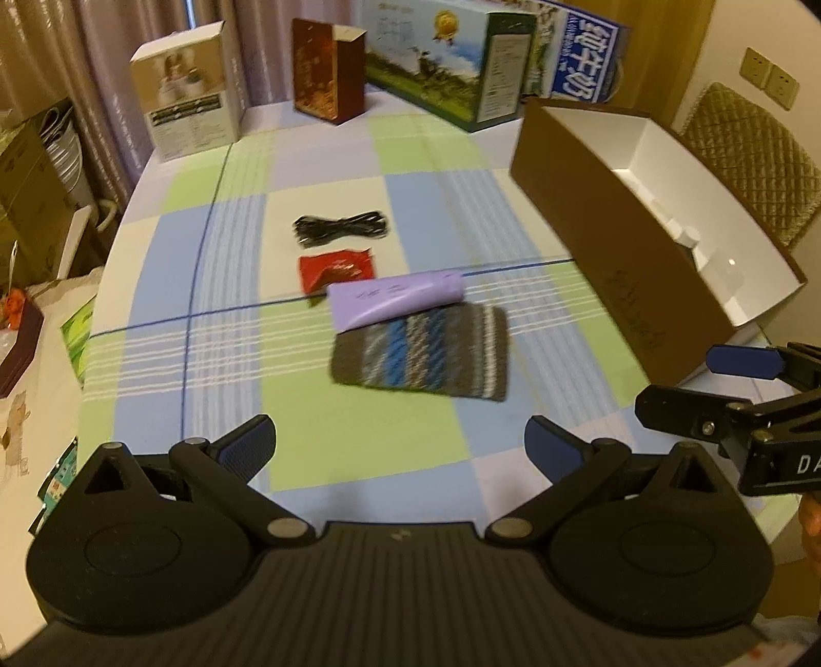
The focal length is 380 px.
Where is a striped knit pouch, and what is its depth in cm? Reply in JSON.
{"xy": [421, 354], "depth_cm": 29.3}
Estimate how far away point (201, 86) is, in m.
0.394
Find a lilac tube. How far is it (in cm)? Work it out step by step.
Location: (395, 300)
Edges: (330, 310), (463, 281)
Apparent size = √((463 − 330)² + (310 − 281)²) = 136 px
Physical size ≈ 11.0 cm
Distance = focal length × physical size / apparent size = 380 × 11.0 / 136 = 30.7 cm
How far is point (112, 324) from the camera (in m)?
0.311
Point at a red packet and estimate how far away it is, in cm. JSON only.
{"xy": [336, 268], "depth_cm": 32.7}
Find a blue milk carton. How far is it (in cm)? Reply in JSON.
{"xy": [585, 67], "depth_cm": 47.1}
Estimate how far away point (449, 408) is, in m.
0.288
